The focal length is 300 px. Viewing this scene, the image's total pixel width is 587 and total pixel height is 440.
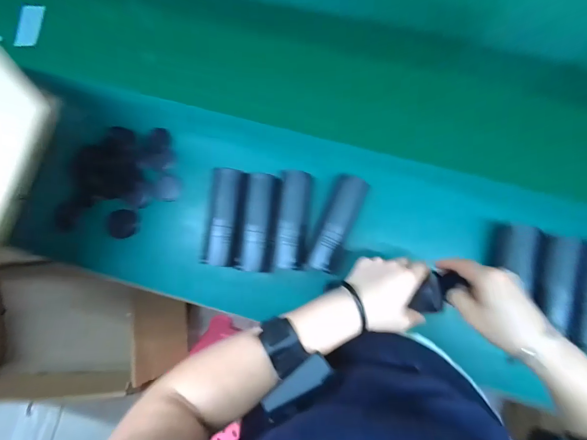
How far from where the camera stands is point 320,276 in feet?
1.663

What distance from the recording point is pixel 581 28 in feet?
3.554

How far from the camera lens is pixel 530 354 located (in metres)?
0.276

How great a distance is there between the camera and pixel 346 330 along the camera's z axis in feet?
1.040

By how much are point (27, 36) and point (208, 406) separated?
802mm

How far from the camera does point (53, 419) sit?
1233 mm

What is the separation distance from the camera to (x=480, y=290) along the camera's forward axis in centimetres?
31.4

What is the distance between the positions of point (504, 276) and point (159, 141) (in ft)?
1.833

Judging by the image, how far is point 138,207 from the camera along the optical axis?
0.540 m

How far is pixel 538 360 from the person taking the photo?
271 mm

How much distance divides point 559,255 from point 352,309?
38.1cm

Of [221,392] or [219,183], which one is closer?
[221,392]

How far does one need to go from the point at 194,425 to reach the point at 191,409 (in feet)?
0.042

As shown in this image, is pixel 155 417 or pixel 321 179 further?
pixel 321 179

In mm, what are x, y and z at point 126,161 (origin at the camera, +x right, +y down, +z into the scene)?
(-295, -104, 524)

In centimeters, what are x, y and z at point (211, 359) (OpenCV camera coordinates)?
(-7.9, 13.5, 28.6)

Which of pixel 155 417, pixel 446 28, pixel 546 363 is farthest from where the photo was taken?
pixel 446 28

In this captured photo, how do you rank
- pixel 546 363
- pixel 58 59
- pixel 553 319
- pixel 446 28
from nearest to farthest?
pixel 546 363 < pixel 553 319 < pixel 58 59 < pixel 446 28

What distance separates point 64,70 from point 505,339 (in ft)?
2.941

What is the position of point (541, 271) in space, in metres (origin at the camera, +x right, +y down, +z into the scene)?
(0.386, 0.080, 0.461)

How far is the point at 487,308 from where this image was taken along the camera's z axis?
0.305m

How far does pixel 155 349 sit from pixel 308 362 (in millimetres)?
812
